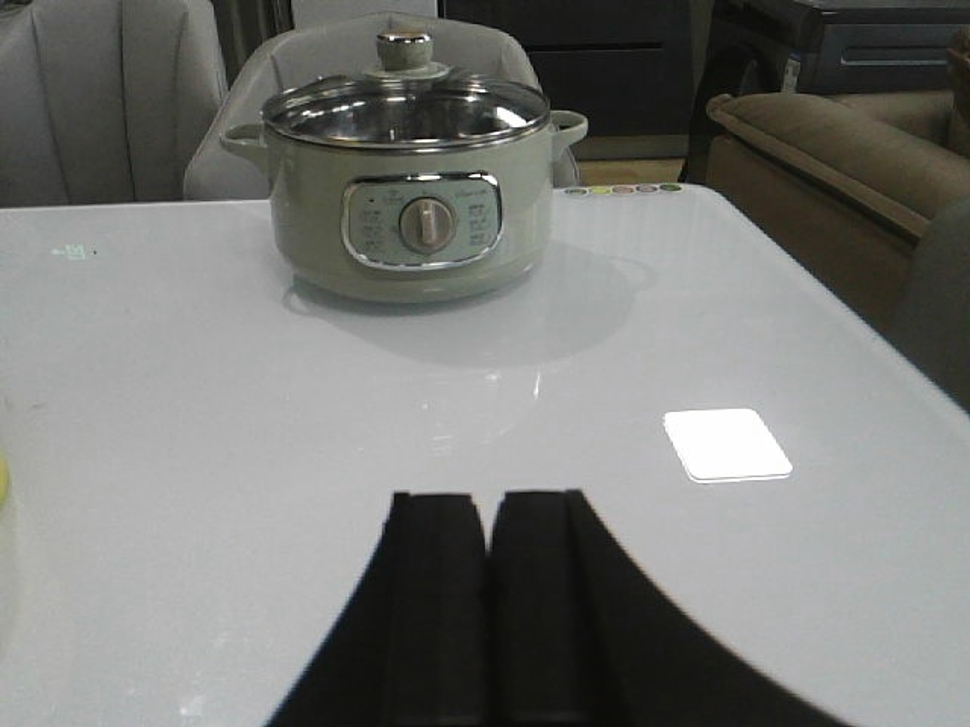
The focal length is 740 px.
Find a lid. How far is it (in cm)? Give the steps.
Position in the image: (413, 105)
Edges: (301, 87), (543, 95)
Size in pixels = sqrt((543 - 301)^2 + (95 - 87)^2) = 242 px
True size: about 20.8 cm
Distance from the camera = focal length * true size / size in pixels = 740 * 20.8 / 242 = 63.6 cm
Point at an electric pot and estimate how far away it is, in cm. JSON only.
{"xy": [409, 170], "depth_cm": 53.4}
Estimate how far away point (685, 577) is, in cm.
37.0
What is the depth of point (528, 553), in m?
0.10
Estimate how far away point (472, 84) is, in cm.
63.2
